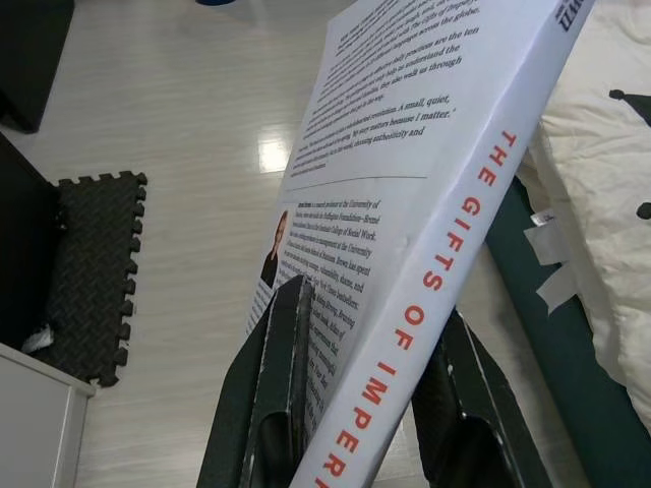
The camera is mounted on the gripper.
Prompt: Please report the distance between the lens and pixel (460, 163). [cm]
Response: 7.2 cm.

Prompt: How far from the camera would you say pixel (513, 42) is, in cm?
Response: 7.8 cm.

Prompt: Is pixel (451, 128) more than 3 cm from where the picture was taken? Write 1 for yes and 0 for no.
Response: 1

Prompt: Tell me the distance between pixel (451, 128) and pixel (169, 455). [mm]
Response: 862 mm.

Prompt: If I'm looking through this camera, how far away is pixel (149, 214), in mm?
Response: 1039 mm.

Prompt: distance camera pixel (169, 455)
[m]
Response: 0.770 m.

